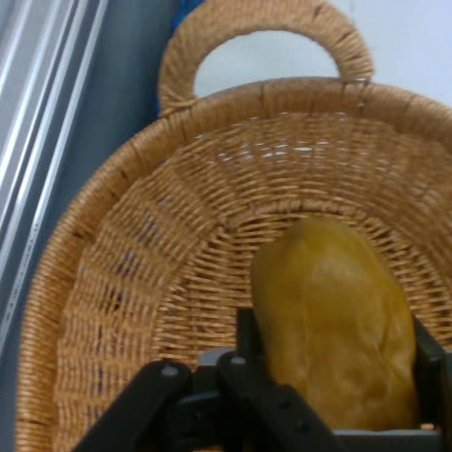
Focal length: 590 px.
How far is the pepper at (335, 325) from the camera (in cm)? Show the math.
Real size ≈ 4.0 cm
Opposite edges: (261, 335), (412, 316)
Apparent size = √((412 - 261)² + (335 - 316)²) = 152 px
Distance = focal length × real size / apparent size = 590 × 4.0 / 152 = 15.5 cm
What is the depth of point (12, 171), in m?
0.432
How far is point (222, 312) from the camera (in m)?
0.348
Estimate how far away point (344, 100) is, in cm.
30.8
